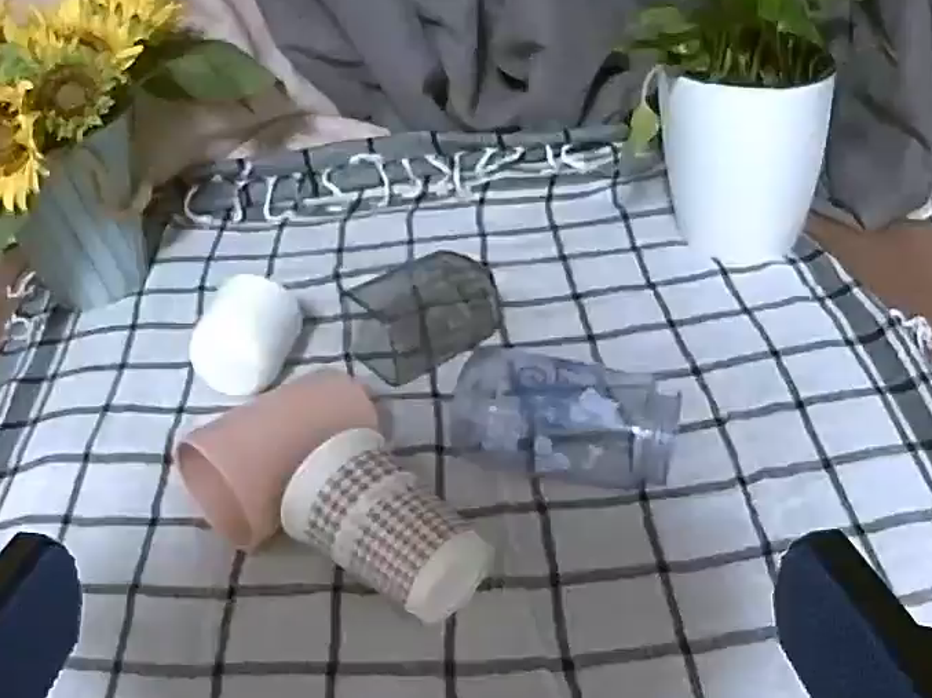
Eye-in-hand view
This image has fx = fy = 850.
> A cursor meant for the white cup located at (245, 331) was placed on the houndstooth paper cup located at (387, 527) by mistake. Which direction, as seen in this photo, corrects it: left or right?
left
> If the image were wrongly displayed as its mirror image, which way would one look from the potted plant to find the white cup located at (245, 331), left or right?
right
> Which edge of the image, left or right, should be trimmed inward to remove the potted plant while keeping the sunflower vase?
right
> From the camera, which is not to the left of the other, the sunflower vase or the houndstooth paper cup located at (387, 527)?
the houndstooth paper cup
> Suppose the lens faces south horizontally: is the pink cup located at (263, 452) more to the east or west of the image centre?
east
